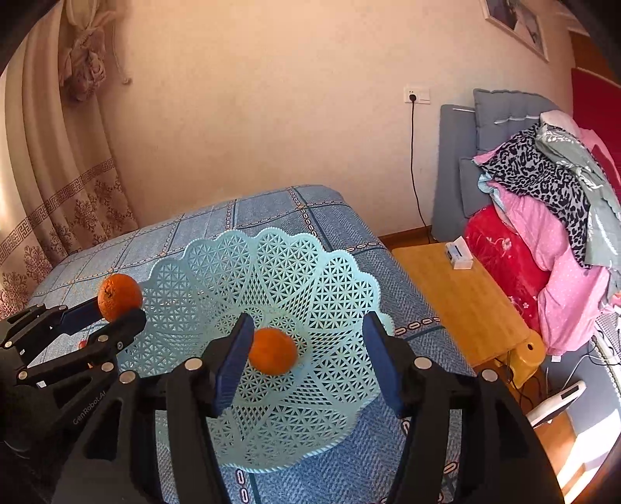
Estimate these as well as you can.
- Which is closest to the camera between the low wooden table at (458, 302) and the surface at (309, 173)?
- The low wooden table at (458, 302).
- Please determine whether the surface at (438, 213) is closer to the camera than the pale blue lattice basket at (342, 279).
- Nope.
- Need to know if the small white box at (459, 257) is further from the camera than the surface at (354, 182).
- Nope.
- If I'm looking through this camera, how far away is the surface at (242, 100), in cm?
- 84.8 cm.
